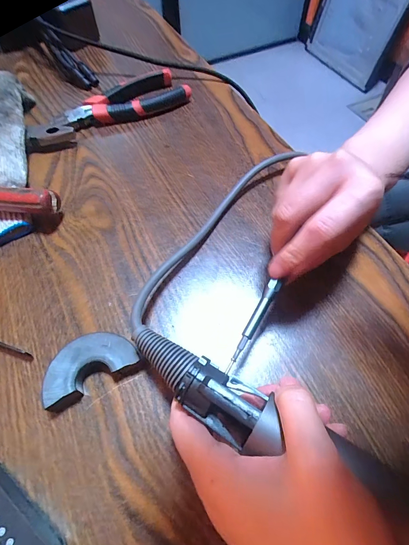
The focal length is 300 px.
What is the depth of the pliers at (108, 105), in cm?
33.8
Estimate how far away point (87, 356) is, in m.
0.193
